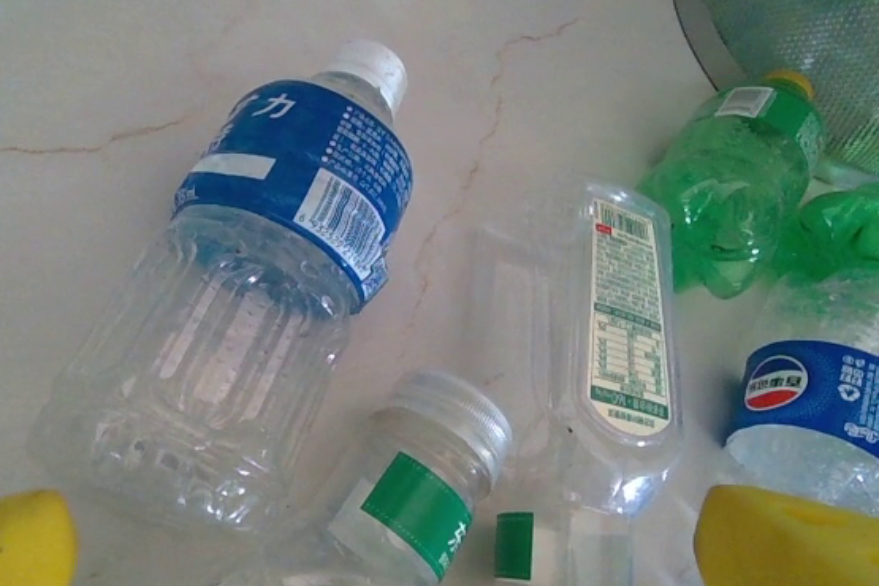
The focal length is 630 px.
Pushing the green bottle seen at [729, 182] to the blue-labelled bottle seen at [325, 187] moves it, in depth from the camera, closer
Which way the green bottle seen at [729, 182] moves to reach the green label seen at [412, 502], left or right in the image: left.
The gripper lines up with the blue-labelled bottle seen at [325, 187] by moving to the left.
